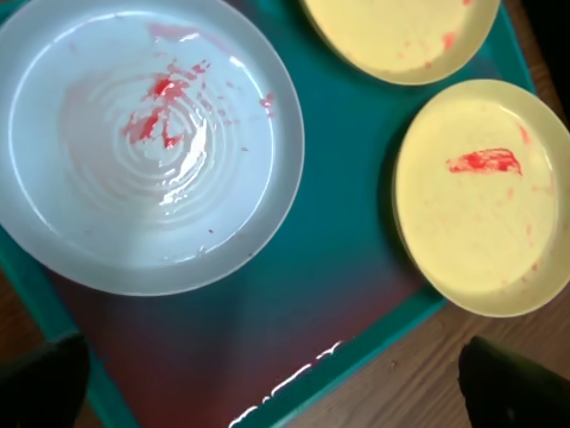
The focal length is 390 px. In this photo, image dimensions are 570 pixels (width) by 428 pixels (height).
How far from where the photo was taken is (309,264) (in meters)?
0.282

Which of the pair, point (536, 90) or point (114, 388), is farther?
point (536, 90)

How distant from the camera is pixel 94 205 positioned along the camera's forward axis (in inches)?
9.16

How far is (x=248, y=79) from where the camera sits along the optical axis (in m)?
0.259

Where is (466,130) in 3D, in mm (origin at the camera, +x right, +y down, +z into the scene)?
(148, -68, 318)

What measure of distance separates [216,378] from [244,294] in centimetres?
6.0

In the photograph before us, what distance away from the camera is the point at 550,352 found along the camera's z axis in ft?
1.207

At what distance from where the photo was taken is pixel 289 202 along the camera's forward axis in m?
0.258

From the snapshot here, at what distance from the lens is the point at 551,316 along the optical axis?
0.368 m

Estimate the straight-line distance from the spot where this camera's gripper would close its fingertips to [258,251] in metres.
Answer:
0.156

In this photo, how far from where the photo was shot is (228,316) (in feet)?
0.861

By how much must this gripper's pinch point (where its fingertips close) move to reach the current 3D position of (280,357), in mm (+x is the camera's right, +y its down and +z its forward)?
(0, 69, 181)

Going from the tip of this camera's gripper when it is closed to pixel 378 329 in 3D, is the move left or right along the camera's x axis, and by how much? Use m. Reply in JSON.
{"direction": "right", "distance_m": 0.076}

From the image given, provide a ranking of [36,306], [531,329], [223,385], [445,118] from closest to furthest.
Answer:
[36,306]
[223,385]
[445,118]
[531,329]

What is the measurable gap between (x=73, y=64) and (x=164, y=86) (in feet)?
0.174

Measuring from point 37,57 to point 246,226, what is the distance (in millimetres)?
157

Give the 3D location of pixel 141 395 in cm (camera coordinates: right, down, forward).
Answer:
(-9.2, 11.7, 24.4)

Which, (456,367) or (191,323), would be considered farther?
(456,367)

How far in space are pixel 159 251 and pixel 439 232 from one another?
8.35 inches

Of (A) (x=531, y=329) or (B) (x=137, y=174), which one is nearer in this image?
(B) (x=137, y=174)

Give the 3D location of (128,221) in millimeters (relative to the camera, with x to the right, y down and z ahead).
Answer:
(-98, 5, 239)

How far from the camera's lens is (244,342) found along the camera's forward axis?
26.6cm

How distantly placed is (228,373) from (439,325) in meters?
0.180

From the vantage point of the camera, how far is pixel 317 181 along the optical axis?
0.284 metres

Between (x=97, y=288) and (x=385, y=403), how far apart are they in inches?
9.21

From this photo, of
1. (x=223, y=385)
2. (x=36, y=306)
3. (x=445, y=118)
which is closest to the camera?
(x=36, y=306)

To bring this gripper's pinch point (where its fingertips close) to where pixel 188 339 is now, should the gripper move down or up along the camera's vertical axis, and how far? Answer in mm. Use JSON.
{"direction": "down", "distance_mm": 49}
